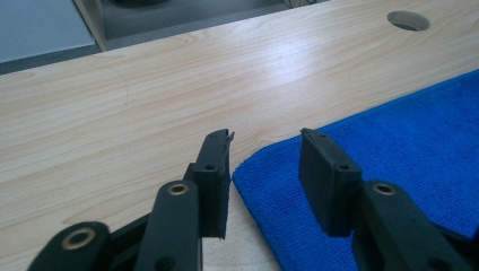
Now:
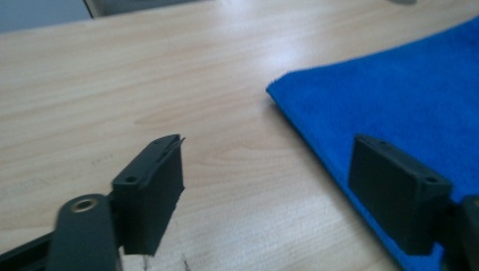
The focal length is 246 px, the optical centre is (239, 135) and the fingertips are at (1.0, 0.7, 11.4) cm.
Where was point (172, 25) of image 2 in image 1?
[135, 70]
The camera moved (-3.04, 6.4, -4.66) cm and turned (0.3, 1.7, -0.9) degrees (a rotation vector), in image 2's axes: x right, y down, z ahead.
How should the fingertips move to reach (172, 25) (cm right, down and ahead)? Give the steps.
Same point in image 1: (135, 70)
Lens distortion: small
Without the rotation = (135, 70) rotated by (-0.3, -1.7, 0.9) degrees = (127, 69)
Shift in x = 127 − 172 = -45 px
Pixels from centre = 127 − 239 = -112 px
Depth = (focal length × move right − pixels from centre × move ahead) ÷ shift = (246 × (-3.04) − (-112) × (-4.66)) ÷ (-45) = (-747.84 − 521.92) ÷ (-45) = -1269.76 ÷ (-45) = 28.2 cm
Right of the camera = (x − centre x) × depth ÷ focal length = (172 − 239) × 28.2 ÷ 246 = -7.7 cm
Down from the camera = (y − centre y) × depth ÷ focal length = (25 − 135) × 28.2 ÷ 246 = -12.6 cm
Offset = (right, down, depth) − fingertips = (-7.7, -12.6, 28.2) − (1.0, 0.7, 11.4) = (-8.7, -13.3, 16.8) cm
If I closed now, would that point be between the fingertips? no
